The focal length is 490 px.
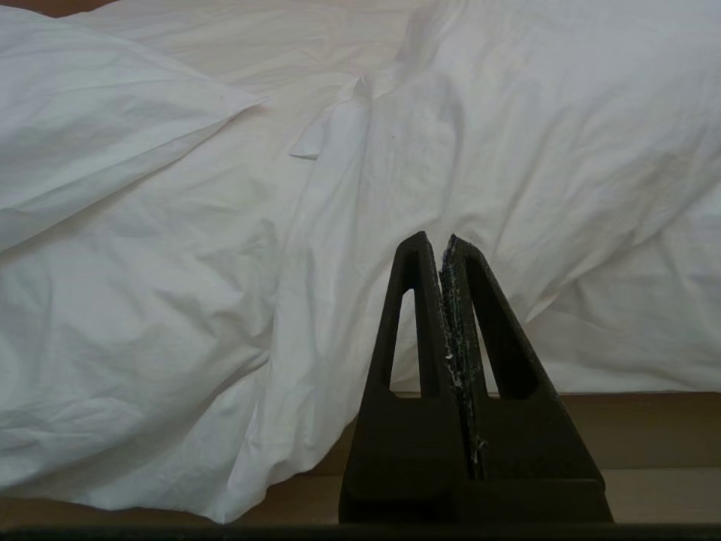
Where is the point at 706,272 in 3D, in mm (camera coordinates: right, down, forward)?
(337, 2, 441)

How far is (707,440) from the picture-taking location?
722mm

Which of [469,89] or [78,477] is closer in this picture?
[469,89]

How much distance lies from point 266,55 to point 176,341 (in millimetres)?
500

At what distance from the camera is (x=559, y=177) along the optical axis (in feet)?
1.236

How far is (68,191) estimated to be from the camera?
1.452 ft

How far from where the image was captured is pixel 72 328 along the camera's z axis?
44.6cm

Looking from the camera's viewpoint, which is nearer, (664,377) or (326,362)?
(326,362)

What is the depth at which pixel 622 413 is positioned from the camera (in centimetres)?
69.3

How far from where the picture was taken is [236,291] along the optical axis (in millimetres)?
463

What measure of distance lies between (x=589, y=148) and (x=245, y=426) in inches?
14.51

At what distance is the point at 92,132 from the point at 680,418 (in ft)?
2.732

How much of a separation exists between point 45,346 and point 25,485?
13.5 centimetres

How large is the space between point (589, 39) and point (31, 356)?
0.560m

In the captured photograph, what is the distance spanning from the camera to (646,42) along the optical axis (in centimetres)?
39.0

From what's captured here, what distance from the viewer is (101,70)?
1.496 ft

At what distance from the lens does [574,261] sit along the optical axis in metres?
0.397

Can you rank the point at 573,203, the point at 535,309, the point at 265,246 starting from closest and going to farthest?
the point at 573,203 → the point at 535,309 → the point at 265,246

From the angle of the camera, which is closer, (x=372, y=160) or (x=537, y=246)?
(x=537, y=246)

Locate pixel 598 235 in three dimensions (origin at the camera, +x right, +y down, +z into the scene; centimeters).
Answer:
(20.1, -3.0, 39.1)

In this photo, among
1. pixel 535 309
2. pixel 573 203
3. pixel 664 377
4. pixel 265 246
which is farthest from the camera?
pixel 664 377

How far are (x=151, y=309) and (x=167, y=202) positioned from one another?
107mm

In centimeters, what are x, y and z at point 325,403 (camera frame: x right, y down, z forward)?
(-3.0, 11.7, 43.1)
